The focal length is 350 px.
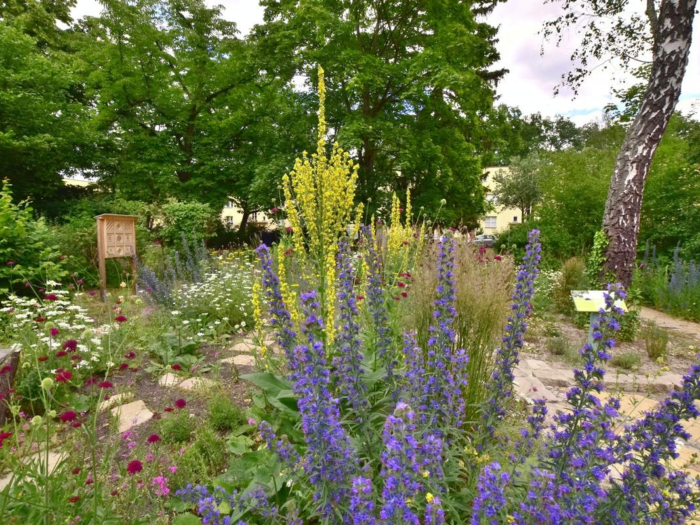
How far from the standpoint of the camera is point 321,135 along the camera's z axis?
244cm

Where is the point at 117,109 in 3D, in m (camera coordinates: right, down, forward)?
(-8.84, -5.80, 13.21)

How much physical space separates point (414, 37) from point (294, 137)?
5284mm

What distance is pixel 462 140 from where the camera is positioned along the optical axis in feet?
39.0

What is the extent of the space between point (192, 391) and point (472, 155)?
12.2 metres

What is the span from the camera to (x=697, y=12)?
5.62 meters

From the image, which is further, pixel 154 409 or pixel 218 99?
pixel 218 99

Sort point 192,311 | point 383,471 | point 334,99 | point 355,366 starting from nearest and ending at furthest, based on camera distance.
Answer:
point 383,471
point 355,366
point 192,311
point 334,99

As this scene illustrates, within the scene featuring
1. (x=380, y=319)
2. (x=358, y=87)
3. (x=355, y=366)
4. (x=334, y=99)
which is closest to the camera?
(x=355, y=366)

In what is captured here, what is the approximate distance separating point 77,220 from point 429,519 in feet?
36.4

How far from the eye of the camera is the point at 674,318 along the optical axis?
6.59 metres

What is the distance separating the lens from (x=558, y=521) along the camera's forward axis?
1.08m

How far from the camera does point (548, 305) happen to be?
6.69 m

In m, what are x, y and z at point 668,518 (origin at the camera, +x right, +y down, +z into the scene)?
(1.18, 0.94, 1.34)

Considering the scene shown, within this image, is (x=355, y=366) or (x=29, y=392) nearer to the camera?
(x=355, y=366)

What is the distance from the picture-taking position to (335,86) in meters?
12.0

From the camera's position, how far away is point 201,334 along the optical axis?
4240 mm

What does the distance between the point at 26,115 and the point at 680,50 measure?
1576 centimetres

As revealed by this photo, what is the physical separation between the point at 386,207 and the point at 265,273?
10412 millimetres

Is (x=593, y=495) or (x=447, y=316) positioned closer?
(x=593, y=495)

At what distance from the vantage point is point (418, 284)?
313cm

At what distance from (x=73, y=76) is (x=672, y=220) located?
18955mm

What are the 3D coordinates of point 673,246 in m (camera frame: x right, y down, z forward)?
(8.50, -0.43, 9.58)
